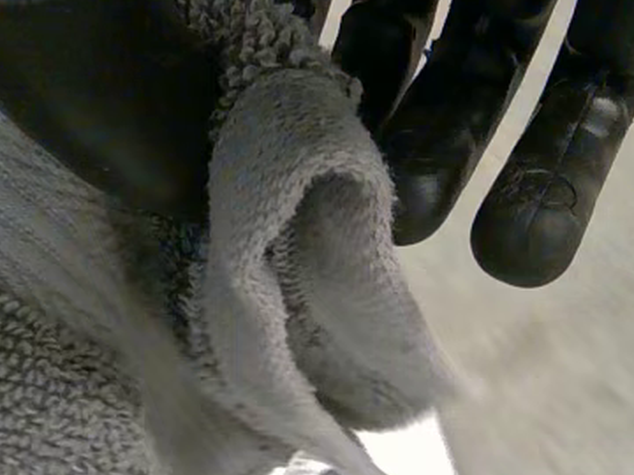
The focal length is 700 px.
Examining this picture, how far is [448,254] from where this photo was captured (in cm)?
67.5

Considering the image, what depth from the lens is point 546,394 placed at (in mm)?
601

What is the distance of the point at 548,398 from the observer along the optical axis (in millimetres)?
600

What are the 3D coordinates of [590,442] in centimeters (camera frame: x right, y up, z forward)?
(23.1, -17.3, 57.5)

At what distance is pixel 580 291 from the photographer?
60.7cm

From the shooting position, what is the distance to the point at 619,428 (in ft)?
1.860

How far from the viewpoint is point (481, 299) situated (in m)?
0.649

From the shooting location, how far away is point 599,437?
0.573m

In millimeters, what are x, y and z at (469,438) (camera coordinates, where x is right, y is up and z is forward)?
(139, -184, 625)

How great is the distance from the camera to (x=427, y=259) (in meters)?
0.684

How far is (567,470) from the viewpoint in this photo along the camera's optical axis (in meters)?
0.578
